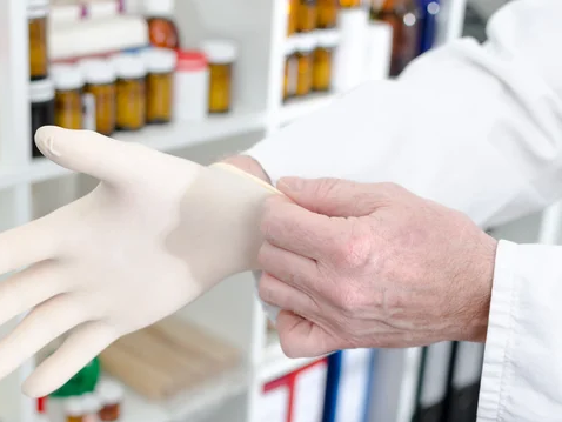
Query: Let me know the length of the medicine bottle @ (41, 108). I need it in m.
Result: 0.07 m
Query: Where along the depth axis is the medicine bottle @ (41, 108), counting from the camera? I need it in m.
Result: 1.25 m
